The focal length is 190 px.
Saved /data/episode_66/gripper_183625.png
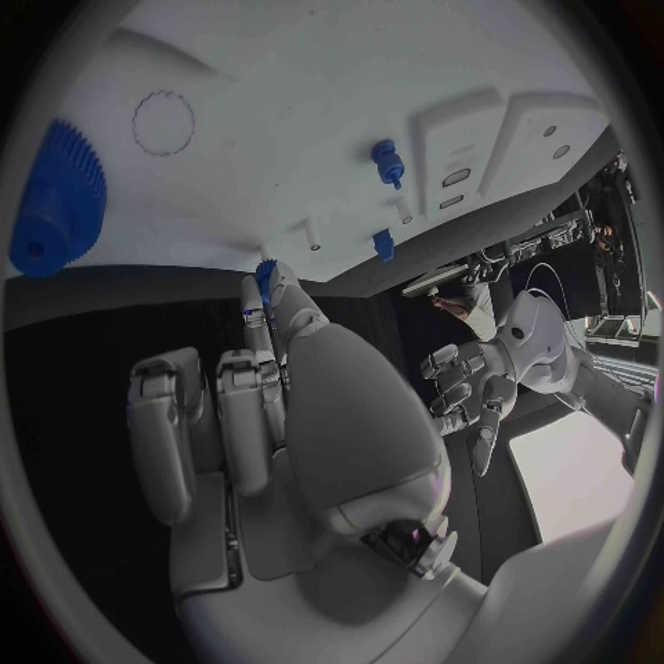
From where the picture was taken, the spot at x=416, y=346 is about 252.3 cm away.
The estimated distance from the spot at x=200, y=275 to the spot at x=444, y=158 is 19.9 cm.
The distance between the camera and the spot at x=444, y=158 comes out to 8.1 cm.
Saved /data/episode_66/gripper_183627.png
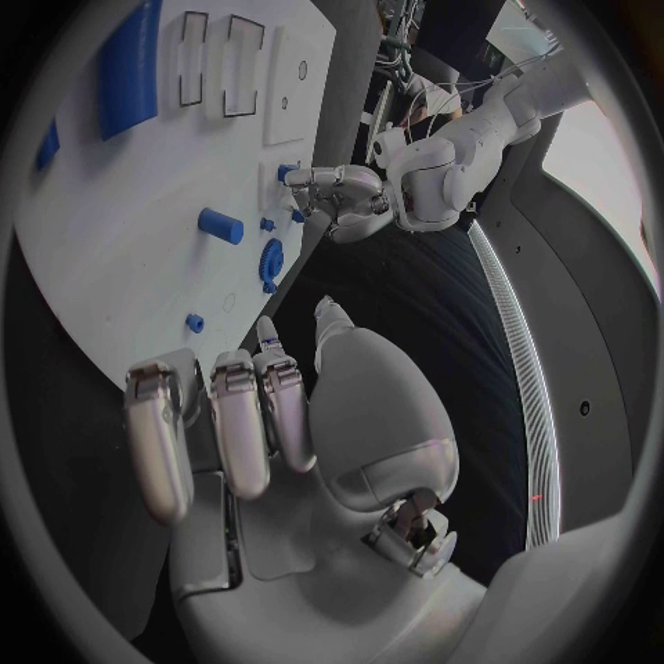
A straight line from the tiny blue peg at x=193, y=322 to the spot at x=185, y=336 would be 2.0 cm long.
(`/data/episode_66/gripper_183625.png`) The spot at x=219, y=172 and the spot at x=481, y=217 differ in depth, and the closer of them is the spot at x=219, y=172.
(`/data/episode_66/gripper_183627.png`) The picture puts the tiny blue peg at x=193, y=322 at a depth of 13.9 cm.
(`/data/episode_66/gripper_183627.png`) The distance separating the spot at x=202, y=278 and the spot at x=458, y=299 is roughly 152.7 cm.
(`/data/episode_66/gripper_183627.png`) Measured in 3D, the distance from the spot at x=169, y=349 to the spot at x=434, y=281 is 146.1 cm.
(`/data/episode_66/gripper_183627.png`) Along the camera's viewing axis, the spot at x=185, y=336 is 14.4 cm out.
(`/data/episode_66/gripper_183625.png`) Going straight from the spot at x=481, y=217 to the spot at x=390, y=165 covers 26.7 cm.
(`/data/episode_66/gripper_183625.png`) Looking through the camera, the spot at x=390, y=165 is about 7.7 cm away.
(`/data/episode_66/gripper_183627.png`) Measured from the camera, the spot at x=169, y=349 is 12.7 cm away.
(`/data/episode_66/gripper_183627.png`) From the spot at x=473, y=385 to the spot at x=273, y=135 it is 117.7 cm.
